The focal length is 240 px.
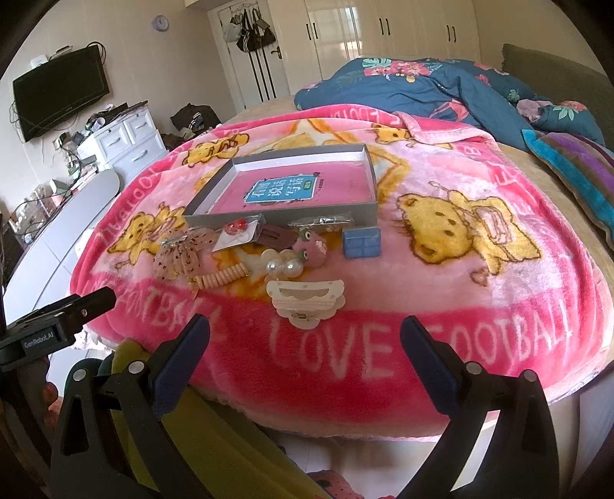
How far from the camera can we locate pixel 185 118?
6.012ft

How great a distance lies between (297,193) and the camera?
395 millimetres

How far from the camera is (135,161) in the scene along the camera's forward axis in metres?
1.173

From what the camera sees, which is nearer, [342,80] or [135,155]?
[342,80]

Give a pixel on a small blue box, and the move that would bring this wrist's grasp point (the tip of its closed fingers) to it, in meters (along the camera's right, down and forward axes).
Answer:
[363, 242], offset (0.064, -0.048, 0.129)

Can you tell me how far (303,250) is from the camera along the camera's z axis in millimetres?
261

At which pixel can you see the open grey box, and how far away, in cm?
(368, 165), 38.9 cm

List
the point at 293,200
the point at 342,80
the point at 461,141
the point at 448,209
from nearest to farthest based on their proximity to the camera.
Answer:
the point at 448,209, the point at 293,200, the point at 461,141, the point at 342,80

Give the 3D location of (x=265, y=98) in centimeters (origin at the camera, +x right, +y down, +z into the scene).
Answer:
(-58.4, -225.6, 288.7)

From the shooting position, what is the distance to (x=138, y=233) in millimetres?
413

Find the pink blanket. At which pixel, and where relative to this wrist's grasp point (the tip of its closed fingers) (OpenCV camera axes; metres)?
(441, 269), offset (0.152, -0.018, 0.103)

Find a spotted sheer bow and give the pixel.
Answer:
(177,255)

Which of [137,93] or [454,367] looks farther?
[137,93]

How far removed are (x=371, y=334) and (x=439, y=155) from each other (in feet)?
1.334

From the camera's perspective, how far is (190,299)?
0.258 m

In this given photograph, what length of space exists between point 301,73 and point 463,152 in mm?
2528

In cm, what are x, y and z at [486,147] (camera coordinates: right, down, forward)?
(48.2, -27.9, 43.9)

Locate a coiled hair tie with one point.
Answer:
(221, 278)

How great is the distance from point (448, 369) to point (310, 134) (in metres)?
0.679

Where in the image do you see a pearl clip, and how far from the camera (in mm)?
[282, 267], 253 mm

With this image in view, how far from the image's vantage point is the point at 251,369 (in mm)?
202

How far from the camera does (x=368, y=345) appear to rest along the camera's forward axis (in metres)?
0.194

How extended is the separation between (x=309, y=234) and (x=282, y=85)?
3355 mm
